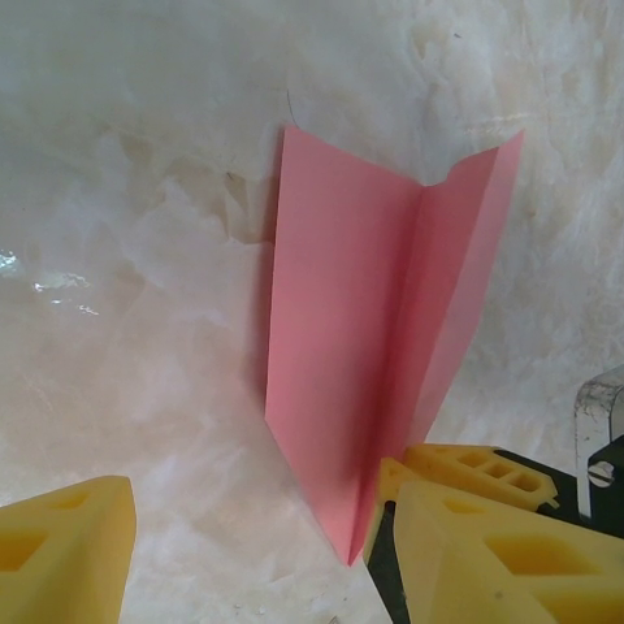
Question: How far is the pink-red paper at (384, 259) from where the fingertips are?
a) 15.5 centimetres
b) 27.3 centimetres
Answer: a

